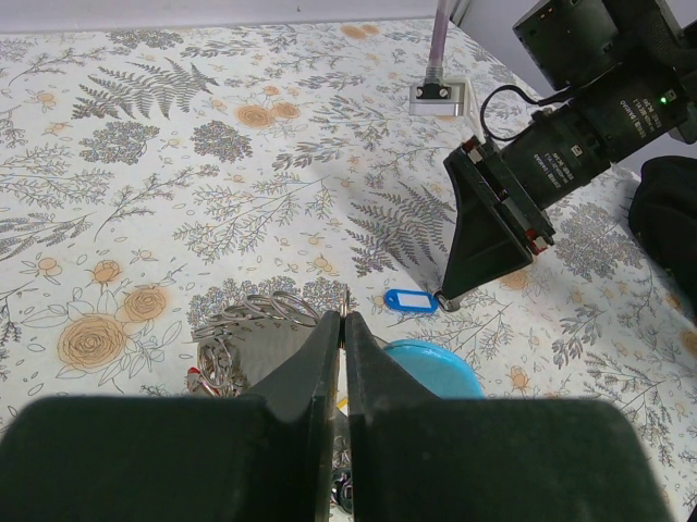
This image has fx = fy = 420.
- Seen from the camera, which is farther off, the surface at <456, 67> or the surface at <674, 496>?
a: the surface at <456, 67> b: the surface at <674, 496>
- a
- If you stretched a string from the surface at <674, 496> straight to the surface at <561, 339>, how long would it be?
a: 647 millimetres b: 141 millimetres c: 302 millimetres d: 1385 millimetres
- b
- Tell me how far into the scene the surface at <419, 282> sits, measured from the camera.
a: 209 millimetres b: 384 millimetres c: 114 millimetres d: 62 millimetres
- b
